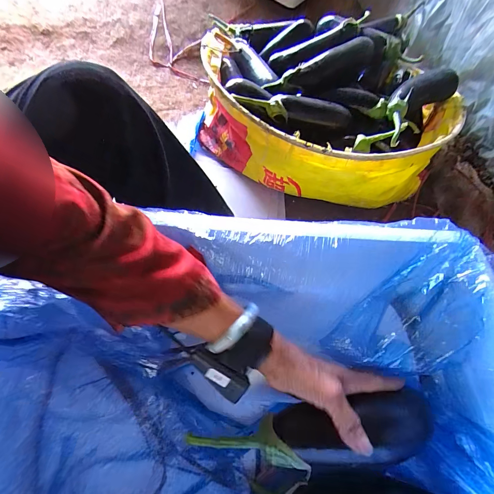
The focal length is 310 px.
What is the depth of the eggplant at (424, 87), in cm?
69.0
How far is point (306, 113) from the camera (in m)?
0.647
